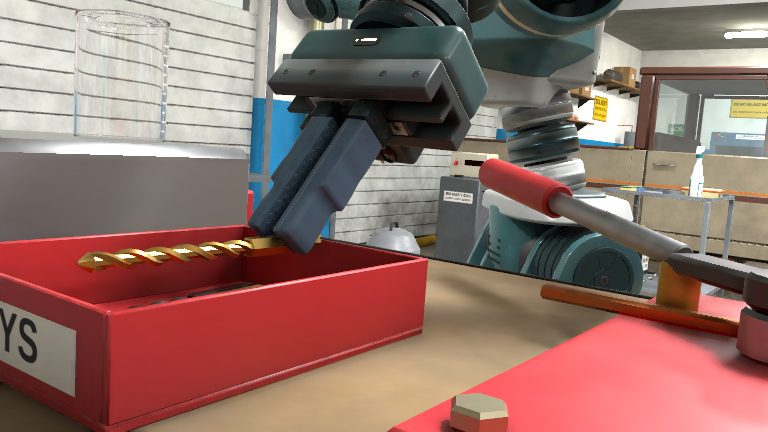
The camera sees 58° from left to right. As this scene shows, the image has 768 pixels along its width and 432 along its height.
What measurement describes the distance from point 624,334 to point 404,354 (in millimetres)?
100

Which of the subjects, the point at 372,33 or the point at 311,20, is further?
the point at 311,20

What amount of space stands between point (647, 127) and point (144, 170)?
5.195m

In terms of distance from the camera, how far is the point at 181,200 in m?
0.503

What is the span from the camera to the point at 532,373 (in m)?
0.244

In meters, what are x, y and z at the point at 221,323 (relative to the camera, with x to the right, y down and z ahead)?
(-0.058, 0.038, 0.246)

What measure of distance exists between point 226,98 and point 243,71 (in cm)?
26.1

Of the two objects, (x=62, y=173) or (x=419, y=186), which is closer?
(x=62, y=173)

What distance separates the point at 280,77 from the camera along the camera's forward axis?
392 mm

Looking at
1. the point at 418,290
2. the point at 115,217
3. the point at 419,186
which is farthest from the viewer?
the point at 419,186

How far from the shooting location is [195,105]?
481.8cm

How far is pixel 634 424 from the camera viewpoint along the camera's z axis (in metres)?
0.203

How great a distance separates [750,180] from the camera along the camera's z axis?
475.1cm

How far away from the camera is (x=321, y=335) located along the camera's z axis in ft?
0.957

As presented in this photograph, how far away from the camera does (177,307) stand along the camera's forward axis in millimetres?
229

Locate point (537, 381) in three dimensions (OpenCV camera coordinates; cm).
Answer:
(5.3, 5.7, 23.6)

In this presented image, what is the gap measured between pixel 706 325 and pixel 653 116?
17.127ft

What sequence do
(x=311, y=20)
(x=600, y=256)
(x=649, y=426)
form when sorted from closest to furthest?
(x=649, y=426), (x=600, y=256), (x=311, y=20)

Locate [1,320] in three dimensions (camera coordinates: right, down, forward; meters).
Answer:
(-0.139, 0.038, 0.250)

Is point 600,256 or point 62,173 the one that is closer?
point 62,173

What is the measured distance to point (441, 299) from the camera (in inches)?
17.46

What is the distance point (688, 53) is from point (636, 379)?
42.379 feet

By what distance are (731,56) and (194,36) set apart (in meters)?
9.775
